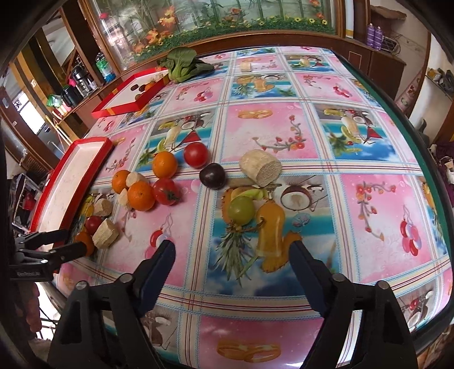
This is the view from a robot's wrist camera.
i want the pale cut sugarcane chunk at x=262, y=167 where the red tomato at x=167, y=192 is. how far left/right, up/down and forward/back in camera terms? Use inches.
left by 3.9 inches; down by 1.0 inches; forward by 0.5 inches
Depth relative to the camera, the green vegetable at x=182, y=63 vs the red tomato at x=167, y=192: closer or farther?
farther
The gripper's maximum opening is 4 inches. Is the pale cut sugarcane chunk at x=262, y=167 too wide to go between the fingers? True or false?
false
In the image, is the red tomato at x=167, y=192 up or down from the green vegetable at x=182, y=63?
down
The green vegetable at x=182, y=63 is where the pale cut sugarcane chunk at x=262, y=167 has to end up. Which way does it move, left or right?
left
